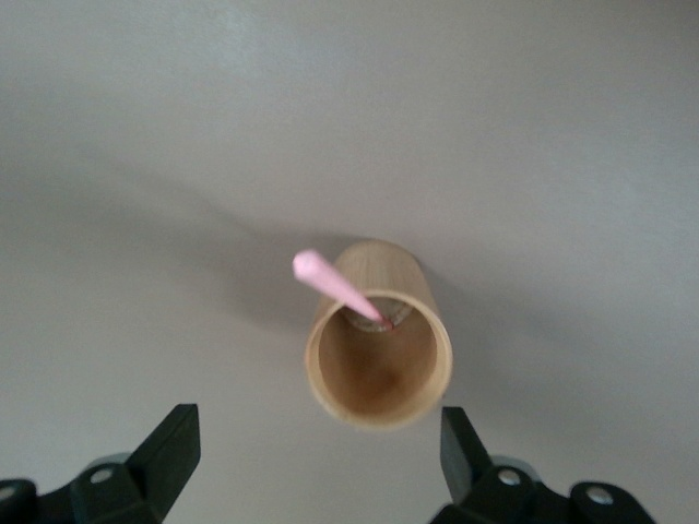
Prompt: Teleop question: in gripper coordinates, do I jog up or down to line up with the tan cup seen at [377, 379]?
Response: The gripper should go down.

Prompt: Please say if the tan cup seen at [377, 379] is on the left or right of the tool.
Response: The answer is right.

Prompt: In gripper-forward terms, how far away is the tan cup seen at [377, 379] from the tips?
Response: Something like 11.2 centimeters.

